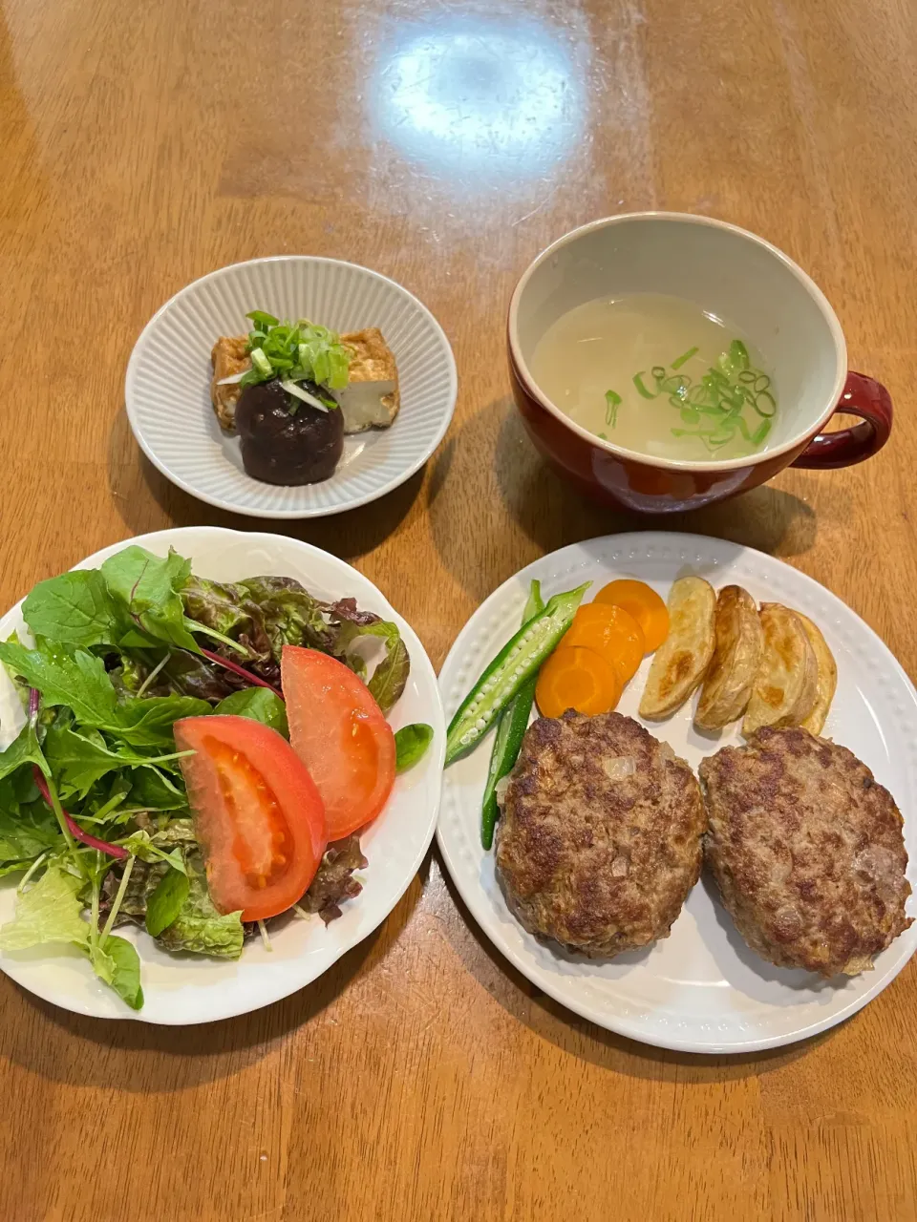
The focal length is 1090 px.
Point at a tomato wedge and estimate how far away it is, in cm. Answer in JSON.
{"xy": [252, 814], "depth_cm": 32.9}
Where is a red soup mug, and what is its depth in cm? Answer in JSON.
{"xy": [729, 297], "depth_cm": 41.8}
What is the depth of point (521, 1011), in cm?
36.3
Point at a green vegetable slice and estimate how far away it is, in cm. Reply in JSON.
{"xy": [510, 733], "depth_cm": 38.7}
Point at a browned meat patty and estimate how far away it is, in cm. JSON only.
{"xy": [599, 834], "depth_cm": 35.0}
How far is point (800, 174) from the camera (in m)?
0.545
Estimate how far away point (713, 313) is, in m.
0.425
